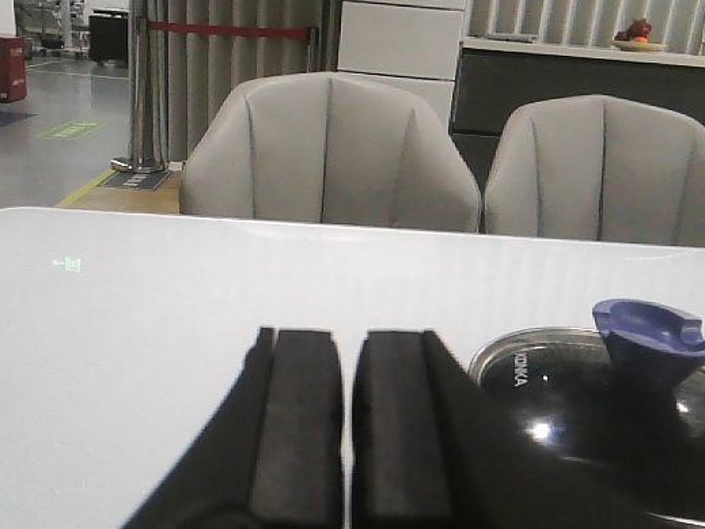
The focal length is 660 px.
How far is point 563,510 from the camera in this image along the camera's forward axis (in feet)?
0.236

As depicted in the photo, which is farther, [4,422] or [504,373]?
[4,422]

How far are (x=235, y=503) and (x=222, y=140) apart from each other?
101.9cm

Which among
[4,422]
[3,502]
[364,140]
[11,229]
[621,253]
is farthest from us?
[364,140]

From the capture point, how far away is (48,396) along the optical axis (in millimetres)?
471

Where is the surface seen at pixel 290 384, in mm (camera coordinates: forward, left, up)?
(97, 9, -17)

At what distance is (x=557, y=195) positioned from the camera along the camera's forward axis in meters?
1.170

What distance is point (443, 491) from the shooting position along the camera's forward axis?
0.084 metres

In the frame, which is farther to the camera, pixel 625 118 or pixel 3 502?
pixel 625 118

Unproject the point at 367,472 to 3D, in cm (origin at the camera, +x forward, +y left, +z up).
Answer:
(8.6, -0.2, -2.6)

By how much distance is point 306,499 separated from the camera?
0.256 ft

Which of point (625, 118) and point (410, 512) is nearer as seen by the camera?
point (410, 512)

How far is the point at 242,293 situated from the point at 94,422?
0.757 feet

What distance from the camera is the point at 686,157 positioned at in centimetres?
115.2

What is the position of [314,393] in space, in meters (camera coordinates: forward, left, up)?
(0.096, 0.005, -0.018)

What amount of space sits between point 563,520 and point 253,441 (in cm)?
3.7

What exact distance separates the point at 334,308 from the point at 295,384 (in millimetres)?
547

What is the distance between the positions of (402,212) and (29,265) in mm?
615

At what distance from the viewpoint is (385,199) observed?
1136 mm

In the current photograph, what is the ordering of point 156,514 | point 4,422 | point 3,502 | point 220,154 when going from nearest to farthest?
point 156,514, point 3,502, point 4,422, point 220,154

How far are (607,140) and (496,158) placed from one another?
0.734 feet

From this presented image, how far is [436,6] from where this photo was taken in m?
3.024

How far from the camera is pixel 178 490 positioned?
7.4 centimetres
